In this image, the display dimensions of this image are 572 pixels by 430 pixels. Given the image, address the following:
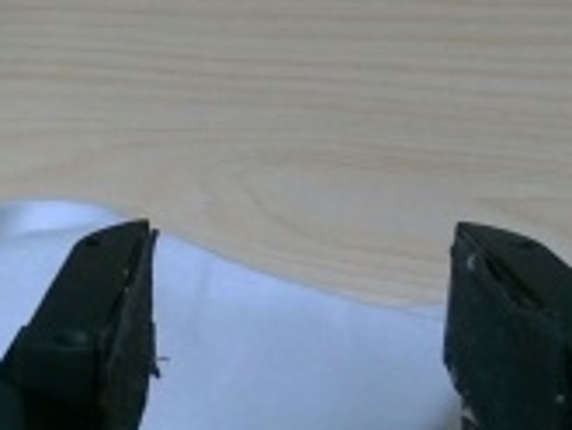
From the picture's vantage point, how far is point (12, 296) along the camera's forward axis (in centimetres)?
18.6

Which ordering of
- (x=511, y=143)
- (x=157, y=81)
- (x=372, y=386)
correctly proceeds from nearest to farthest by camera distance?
(x=372, y=386) → (x=511, y=143) → (x=157, y=81)

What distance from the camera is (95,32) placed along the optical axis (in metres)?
0.273

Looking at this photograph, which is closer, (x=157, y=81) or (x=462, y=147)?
(x=462, y=147)

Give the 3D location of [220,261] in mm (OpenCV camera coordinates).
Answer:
(-18, 12, 199)

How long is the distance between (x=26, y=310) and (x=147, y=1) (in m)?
0.142

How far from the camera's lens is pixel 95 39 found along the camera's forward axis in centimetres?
27.0

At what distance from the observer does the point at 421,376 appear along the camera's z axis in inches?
6.99

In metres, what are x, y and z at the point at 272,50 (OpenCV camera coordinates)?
(-0.005, -0.056, 0.259)

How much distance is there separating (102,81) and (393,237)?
0.381ft

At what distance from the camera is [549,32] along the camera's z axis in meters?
0.253

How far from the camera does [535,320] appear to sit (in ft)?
0.260

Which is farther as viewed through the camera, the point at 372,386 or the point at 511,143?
the point at 511,143

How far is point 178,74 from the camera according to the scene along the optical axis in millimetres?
256

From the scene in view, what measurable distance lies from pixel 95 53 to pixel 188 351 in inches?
5.13

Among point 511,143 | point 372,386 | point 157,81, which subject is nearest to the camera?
point 372,386

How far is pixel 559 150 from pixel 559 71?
0.107ft

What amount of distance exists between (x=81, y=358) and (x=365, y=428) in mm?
113

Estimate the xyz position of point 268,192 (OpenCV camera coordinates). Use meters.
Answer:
(-0.006, -0.007, 0.224)

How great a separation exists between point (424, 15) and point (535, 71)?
0.142 feet

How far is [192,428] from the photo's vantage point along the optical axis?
17.4cm

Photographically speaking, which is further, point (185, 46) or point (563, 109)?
point (185, 46)

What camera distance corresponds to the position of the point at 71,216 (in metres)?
0.214
